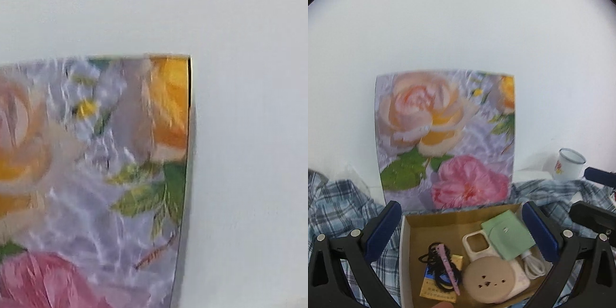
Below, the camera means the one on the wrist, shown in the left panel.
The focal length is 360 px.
Operator: What's the depth to the surface at (118, 124)? A rough figure will do.
Robot: approx. 12 in
Operator: Find the distance between the surface at (226, 215) and the camera. A rough figure will do.
Robot: approx. 15 in
Operator: What's the z-distance of the surface at (254, 224) from the camera? A rough figure will do.
Robot: approx. 15 in
Operator: What's the depth to the surface at (199, 8)? A rough figure will do.
Robot: approx. 13 in
Operator: Can you tell how far the surface at (197, 195) is from the camera? A rough figure will do.
Robot: approx. 15 in
Operator: Give the depth of the surface at (131, 234) relative to the camera. A rough figure will do.
Robot: approx. 12 in
